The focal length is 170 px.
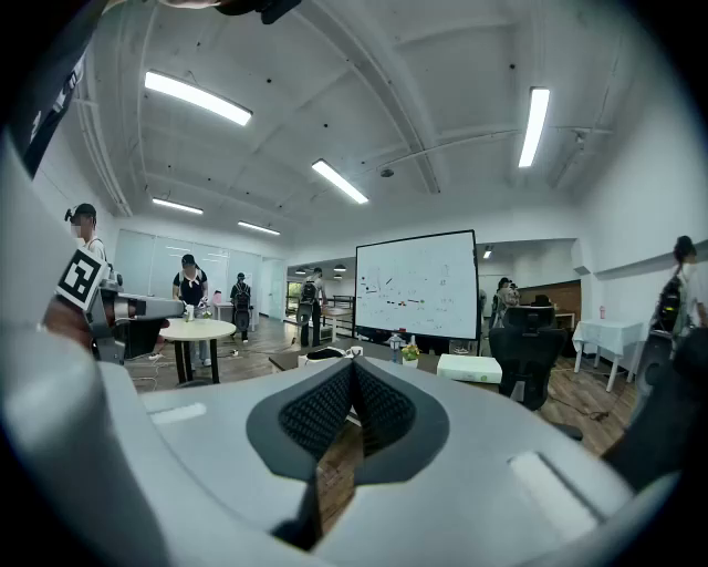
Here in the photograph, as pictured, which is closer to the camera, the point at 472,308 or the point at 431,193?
the point at 472,308

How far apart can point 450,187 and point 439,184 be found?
1.063ft

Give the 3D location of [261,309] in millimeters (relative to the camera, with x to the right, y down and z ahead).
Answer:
(-3797, 1238, 6223)

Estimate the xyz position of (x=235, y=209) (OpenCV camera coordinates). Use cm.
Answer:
(-369.5, -213.1, 428.8)

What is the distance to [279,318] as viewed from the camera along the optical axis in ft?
18.496

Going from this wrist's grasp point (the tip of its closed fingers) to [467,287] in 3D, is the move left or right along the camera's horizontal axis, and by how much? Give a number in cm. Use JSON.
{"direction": "right", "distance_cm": 89.7}

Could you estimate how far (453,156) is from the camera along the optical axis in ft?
7.314

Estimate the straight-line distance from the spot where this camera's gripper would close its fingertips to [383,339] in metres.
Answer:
3.176

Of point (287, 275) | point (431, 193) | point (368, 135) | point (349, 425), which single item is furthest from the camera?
point (287, 275)

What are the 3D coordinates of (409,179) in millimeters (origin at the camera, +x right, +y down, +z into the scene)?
(1147, -2078, 3117)

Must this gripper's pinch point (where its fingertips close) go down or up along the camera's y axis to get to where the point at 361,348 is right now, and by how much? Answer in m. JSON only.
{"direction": "down", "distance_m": 0.376}

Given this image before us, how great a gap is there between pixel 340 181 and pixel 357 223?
2.011m

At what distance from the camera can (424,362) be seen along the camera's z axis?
0.941 m

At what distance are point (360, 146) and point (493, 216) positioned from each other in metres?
2.702

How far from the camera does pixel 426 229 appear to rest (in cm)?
319.7

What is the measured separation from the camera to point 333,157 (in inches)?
105.47

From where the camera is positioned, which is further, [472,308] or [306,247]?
[306,247]

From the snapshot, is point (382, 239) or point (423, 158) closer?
point (423, 158)

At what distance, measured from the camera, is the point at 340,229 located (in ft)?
14.807

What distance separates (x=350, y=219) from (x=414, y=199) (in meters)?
1.741

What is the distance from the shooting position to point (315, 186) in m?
3.605

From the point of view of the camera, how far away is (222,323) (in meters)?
1.647

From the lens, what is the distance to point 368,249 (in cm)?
175.9

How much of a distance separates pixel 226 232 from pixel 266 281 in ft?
7.911

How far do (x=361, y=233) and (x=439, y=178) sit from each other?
84.98 inches

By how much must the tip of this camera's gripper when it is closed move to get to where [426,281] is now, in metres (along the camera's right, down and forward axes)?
(0.624, -0.029, 1.274)

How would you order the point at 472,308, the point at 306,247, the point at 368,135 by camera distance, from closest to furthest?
the point at 472,308
the point at 368,135
the point at 306,247
